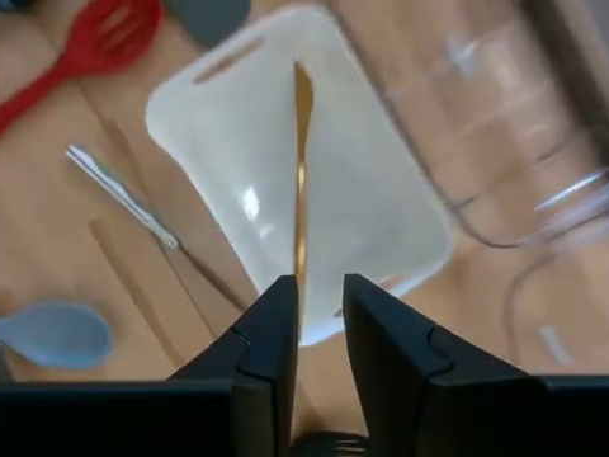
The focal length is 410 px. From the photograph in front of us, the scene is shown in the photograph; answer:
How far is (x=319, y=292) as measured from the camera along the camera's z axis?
331 millimetres

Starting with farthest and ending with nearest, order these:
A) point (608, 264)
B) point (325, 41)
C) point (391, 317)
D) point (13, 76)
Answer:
point (608, 264), point (13, 76), point (325, 41), point (391, 317)

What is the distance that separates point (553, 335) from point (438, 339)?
0.364 meters

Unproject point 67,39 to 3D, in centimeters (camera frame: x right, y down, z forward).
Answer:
(-19.0, -15.2, 32.1)

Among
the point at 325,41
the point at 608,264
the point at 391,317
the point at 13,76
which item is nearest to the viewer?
the point at 391,317

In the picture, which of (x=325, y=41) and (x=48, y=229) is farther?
(x=48, y=229)

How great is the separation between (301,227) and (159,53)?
0.186 metres

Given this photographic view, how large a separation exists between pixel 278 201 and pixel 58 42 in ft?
0.739

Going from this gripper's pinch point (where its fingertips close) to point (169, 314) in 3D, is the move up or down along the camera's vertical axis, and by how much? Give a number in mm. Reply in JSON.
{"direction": "down", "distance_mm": 57}

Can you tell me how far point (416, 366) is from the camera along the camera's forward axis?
0.063m

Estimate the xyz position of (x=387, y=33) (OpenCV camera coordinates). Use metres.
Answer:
(0.069, -0.162, 0.343)

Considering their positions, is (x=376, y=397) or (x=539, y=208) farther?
(x=539, y=208)

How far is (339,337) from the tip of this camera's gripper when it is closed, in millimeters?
263

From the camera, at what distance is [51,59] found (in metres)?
0.332

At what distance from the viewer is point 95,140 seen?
0.339m

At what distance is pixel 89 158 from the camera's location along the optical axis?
1.102 ft

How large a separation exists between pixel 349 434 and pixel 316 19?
1.070ft

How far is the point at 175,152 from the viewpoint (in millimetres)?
283

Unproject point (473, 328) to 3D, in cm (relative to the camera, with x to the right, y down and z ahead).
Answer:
(14.8, 8.7, 36.5)

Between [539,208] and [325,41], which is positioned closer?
[325,41]

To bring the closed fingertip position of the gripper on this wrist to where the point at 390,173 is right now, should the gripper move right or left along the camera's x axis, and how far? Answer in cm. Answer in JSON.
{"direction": "right", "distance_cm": 6.0}

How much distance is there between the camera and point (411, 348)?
0.068 metres

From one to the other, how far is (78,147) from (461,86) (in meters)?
0.325

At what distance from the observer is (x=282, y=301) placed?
0.087 m

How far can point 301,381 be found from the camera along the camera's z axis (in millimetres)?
362

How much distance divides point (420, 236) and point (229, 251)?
6.17 inches

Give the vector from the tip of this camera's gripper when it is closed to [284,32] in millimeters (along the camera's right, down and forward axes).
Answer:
(-20, -150, 167)
